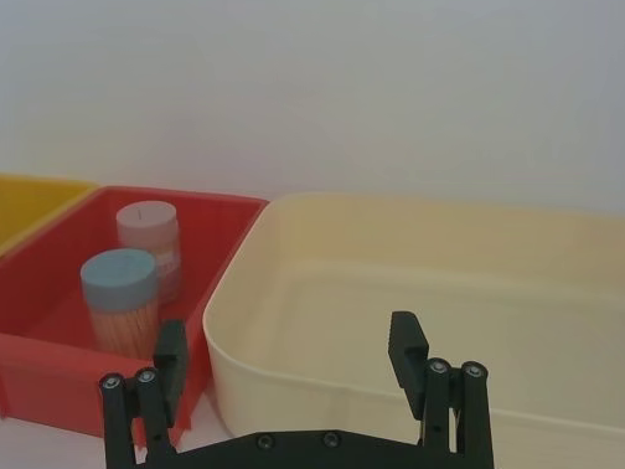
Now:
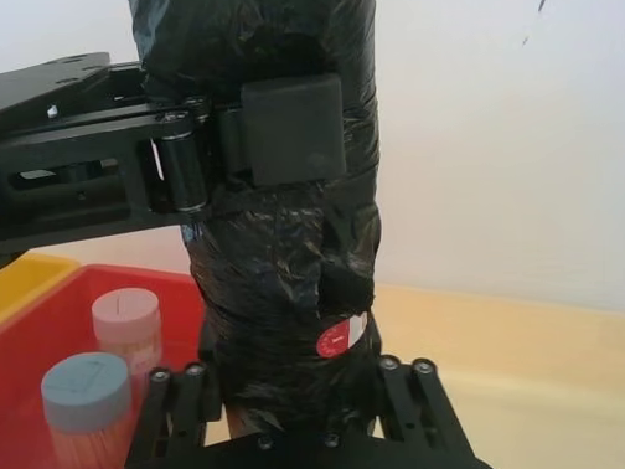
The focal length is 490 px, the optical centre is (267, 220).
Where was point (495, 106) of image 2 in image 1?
[491, 21]
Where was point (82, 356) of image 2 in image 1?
[114, 251]
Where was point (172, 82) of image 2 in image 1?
moved
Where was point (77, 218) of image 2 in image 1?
moved
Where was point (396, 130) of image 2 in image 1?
[396, 49]
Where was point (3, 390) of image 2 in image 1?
[40, 291]
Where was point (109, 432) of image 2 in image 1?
[142, 313]
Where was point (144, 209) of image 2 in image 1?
moved
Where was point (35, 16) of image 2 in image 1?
out of view
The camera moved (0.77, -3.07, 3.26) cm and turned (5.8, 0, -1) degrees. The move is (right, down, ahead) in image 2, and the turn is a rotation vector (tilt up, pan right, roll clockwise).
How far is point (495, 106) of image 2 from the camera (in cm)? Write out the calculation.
Same point in image 1: (491, 21)
Lens distortion: small
Corrected for the turn = (491, 21) rotated by (-5.8, 0, 1) degrees = (486, 80)
Disparity in y = 80 - 106 = -26 px
Pixels from centre = 80 - 220 = -140 px
Depth = (focal length * move down - pixels from centre * move ahead) / disparity = (490 * (-3.07) - (-140) * 3.26) / (-26) = (-1504.3 - (-456.4)) / (-26) = -1047.9 / (-26) = 40.3 cm
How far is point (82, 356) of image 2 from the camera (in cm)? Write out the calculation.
Same point in image 1: (114, 251)
Lens distortion: small
Corrected for the turn = (114, 251) rotated by (-5.8, 0, 1) degrees = (111, 299)
Disparity in y = 299 - 356 = -57 px
Pixels from centre = 299 - 220 = 79 px
Depth = (focal length * move down - pixels from centre * move ahead) / disparity = (490 * (-3.07) - 79 * 3.26) / (-57) = (-1504.3 - 257.54) / (-57) = -1761.84 / (-57) = 30.9 cm
